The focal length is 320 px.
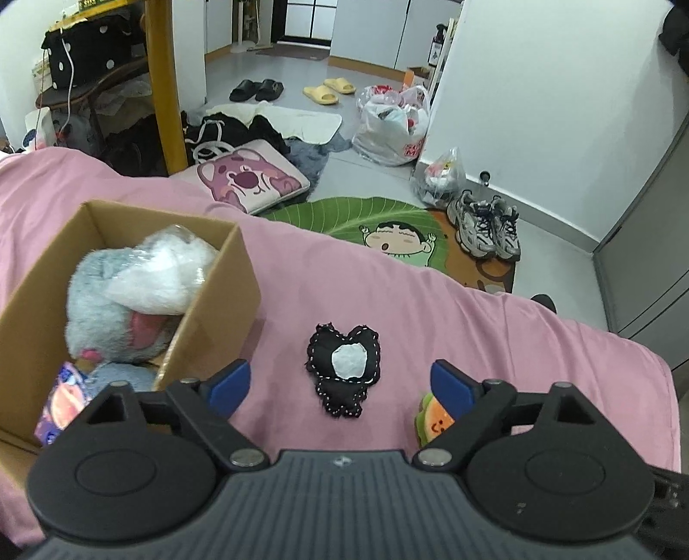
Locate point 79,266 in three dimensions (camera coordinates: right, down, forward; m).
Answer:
(-0.189, -0.016, 0.175)

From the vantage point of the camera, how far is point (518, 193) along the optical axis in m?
1.088

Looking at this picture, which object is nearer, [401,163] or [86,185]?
[86,185]

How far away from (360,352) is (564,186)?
4.010ft

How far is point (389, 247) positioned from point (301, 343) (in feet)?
2.388

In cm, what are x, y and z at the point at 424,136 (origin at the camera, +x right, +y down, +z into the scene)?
(31.4, -56.6, 107.4)

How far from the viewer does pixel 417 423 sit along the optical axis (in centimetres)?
21.0

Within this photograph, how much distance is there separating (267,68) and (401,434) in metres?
2.303

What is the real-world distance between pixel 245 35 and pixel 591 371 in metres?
3.077

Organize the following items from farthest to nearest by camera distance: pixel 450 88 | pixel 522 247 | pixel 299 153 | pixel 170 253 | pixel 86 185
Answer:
pixel 299 153 → pixel 522 247 → pixel 450 88 → pixel 86 185 → pixel 170 253

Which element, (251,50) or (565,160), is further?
(251,50)

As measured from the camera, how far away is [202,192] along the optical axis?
1.094ft

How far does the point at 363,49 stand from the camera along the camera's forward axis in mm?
1760

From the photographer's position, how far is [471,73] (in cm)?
83.3

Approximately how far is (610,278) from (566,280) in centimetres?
25.6

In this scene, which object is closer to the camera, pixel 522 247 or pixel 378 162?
pixel 522 247

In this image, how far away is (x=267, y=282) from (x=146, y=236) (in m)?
0.109

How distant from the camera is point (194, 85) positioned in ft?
4.001

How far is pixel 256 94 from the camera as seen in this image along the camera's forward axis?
1.419 m

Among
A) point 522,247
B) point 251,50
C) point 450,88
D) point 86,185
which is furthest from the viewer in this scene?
point 251,50

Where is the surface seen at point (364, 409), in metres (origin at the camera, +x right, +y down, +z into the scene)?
(0.017, 0.087, 0.220)

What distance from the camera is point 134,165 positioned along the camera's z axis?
0.849 m

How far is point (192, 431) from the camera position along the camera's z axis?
0.232ft
